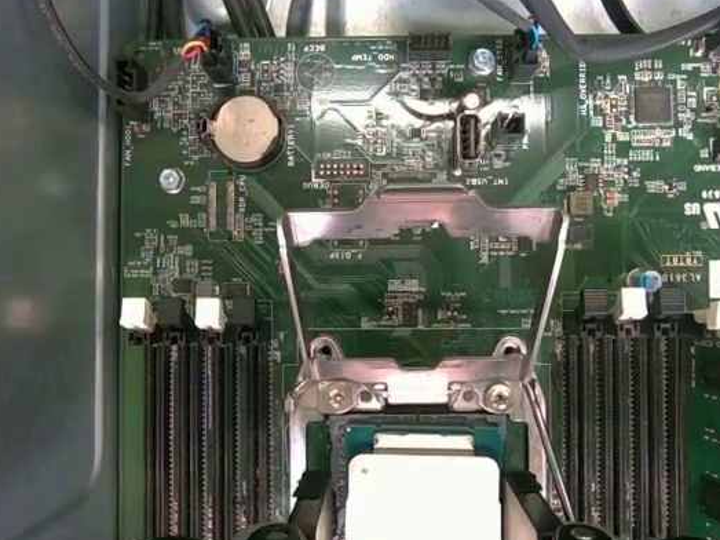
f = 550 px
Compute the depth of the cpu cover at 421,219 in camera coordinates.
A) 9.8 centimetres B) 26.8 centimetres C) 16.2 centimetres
C)

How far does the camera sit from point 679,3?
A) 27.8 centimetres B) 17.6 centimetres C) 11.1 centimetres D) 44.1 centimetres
B)

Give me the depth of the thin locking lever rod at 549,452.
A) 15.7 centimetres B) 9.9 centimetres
A)

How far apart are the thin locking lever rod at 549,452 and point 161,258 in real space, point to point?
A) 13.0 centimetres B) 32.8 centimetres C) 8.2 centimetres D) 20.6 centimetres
A)

